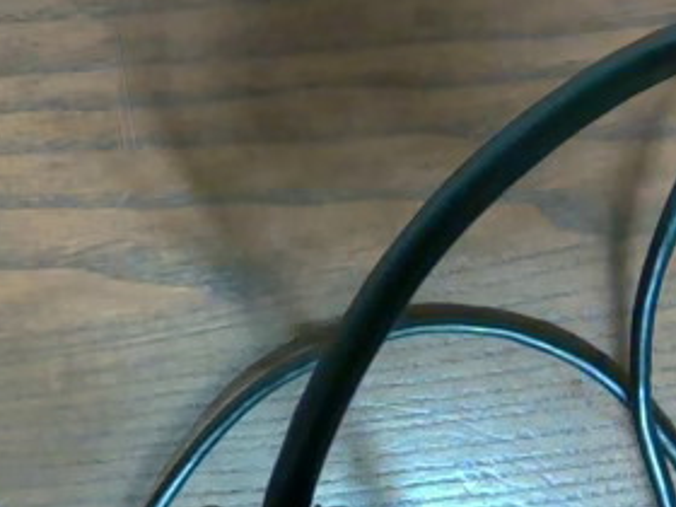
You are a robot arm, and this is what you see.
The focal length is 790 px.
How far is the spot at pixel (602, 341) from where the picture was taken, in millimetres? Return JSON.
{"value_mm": 185}
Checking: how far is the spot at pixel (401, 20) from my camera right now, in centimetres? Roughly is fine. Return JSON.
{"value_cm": 19}
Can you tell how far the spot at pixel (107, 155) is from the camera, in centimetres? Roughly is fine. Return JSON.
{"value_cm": 19}
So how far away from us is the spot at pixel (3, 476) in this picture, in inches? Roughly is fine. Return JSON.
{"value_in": 8}
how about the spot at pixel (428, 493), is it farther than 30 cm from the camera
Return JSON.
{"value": false}
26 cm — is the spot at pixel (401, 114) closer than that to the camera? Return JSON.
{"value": true}
